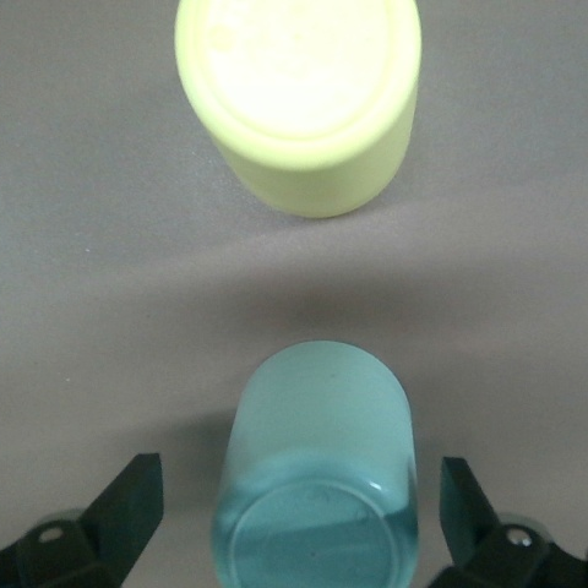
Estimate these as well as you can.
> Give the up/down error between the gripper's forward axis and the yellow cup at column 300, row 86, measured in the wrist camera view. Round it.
up: 11cm
